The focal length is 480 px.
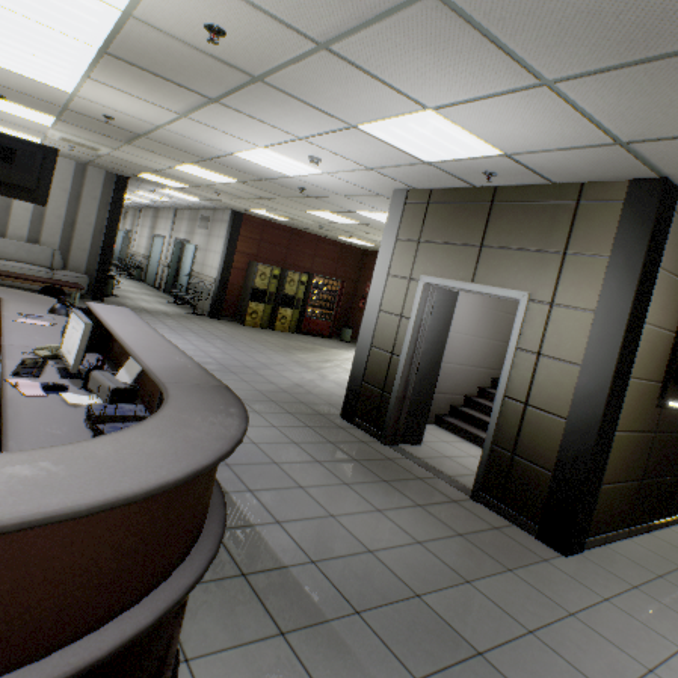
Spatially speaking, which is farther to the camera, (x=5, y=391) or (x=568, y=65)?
(x=5, y=391)

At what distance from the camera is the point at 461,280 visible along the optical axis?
549 centimetres

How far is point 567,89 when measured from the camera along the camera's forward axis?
112 inches

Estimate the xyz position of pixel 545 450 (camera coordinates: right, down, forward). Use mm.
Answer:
(1909, 1016, 4467)

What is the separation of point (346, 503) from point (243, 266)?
11489mm

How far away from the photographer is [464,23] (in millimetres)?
2420

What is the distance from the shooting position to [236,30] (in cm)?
310

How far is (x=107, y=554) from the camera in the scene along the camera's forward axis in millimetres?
1297

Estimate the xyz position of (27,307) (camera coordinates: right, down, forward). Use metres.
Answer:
(-3.49, -0.37, 5.49)

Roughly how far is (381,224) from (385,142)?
547 cm

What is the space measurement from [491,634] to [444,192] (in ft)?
15.1

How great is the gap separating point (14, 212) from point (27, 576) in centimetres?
1274

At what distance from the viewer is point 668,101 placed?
2.70 metres

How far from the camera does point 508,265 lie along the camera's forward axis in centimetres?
501

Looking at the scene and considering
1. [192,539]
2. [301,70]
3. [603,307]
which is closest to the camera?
[192,539]

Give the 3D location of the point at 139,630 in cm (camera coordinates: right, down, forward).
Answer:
(-54, 79, 137)

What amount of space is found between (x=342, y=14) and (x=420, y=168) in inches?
110

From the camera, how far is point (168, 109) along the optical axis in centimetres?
535

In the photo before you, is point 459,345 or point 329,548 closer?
point 329,548

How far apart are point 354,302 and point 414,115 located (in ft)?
44.2

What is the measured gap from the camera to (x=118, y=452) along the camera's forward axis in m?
1.41

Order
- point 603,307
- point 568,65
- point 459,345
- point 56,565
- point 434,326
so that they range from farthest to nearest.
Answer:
point 459,345
point 434,326
point 603,307
point 568,65
point 56,565

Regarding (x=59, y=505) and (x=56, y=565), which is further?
(x=56, y=565)
